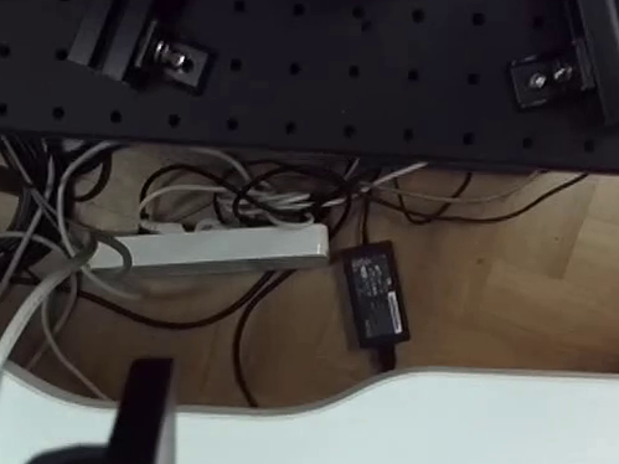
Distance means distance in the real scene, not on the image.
The distance from pixel column 25, row 433 to pixel column 355, row 5 is 0.30 m.
The distance from the camera to pixel column 271, row 170 comes out to 1.28 m.
In this image, pixel column 340, row 386 is behind pixel column 25, row 433 by roughly 0.85 m.
